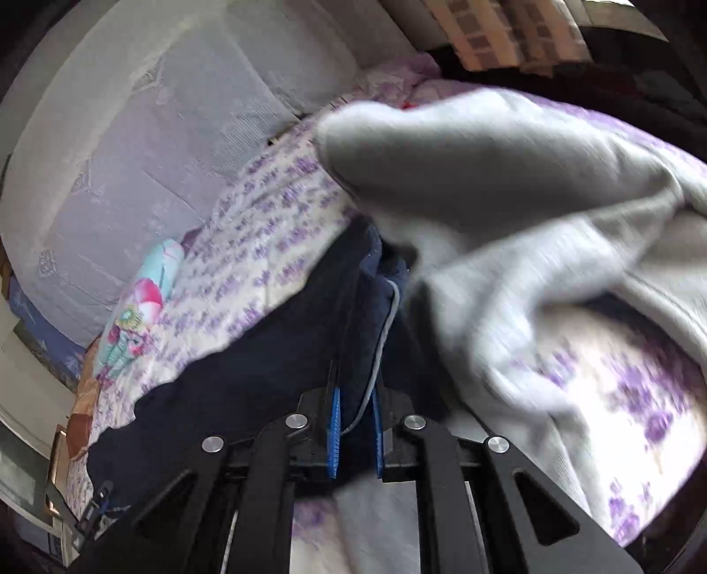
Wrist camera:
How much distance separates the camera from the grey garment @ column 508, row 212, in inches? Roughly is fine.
5 in
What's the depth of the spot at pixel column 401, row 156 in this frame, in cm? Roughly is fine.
15 cm
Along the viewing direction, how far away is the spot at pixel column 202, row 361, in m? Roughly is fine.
0.29 m
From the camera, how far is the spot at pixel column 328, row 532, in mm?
126 mm
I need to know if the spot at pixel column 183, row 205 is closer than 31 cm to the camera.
no
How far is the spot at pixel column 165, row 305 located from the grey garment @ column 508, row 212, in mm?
833 mm
